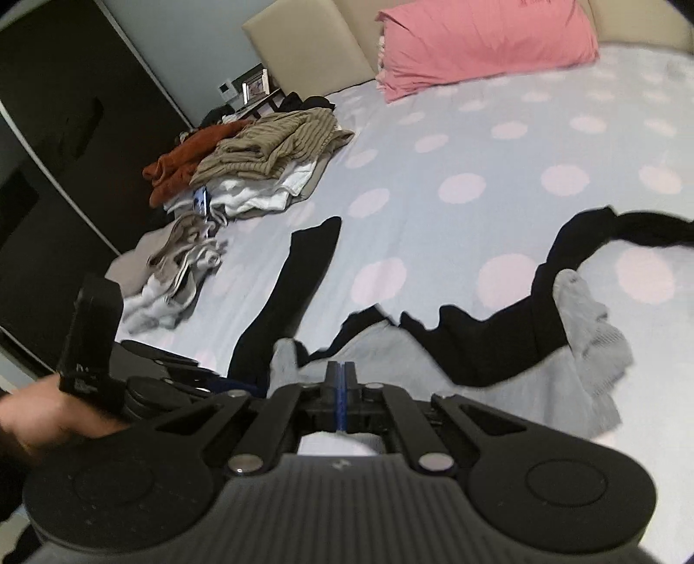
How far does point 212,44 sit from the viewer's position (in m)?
1.307

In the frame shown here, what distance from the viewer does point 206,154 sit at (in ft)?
2.461

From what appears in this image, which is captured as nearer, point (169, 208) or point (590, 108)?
point (590, 108)

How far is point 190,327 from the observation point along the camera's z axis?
1.700 feet

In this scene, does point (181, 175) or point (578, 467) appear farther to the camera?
point (181, 175)

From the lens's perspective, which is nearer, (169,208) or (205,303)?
(205,303)

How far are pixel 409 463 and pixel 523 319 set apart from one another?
0.784ft

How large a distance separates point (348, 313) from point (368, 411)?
0.284 m

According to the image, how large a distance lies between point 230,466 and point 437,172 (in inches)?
20.26

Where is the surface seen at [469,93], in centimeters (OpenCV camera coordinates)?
(31.6, -50.4, 66.2)

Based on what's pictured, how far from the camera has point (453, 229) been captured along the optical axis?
1.254 ft

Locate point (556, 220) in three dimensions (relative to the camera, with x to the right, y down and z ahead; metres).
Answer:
(0.243, -0.084, 0.308)

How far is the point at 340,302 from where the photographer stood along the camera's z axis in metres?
0.393

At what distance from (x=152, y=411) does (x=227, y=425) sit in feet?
0.497

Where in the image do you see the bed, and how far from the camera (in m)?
(477, 143), 0.485 m

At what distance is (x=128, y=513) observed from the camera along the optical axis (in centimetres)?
3.8

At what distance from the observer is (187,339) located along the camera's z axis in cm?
49.9

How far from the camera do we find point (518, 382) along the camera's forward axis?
0.219 meters
